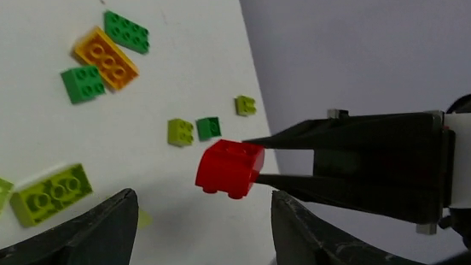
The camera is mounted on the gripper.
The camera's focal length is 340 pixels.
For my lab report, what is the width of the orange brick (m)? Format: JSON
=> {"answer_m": 0.031}
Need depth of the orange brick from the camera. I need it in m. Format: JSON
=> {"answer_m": 0.351}
